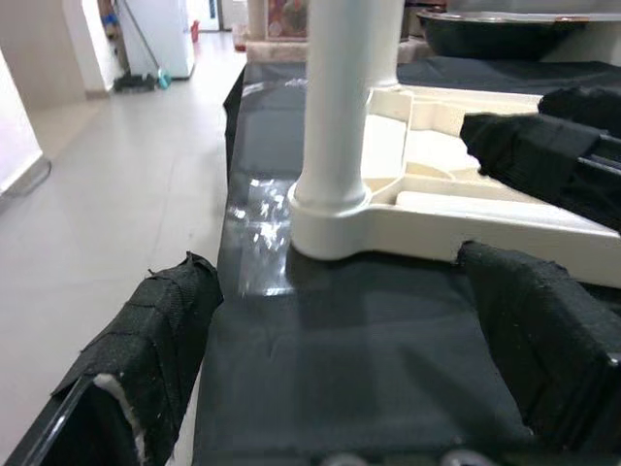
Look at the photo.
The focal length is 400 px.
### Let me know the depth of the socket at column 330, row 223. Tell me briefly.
24.7 cm.

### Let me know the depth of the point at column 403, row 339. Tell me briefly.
20.9 cm.

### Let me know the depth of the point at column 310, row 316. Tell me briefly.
22.0 cm.

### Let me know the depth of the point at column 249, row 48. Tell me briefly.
102.2 cm.

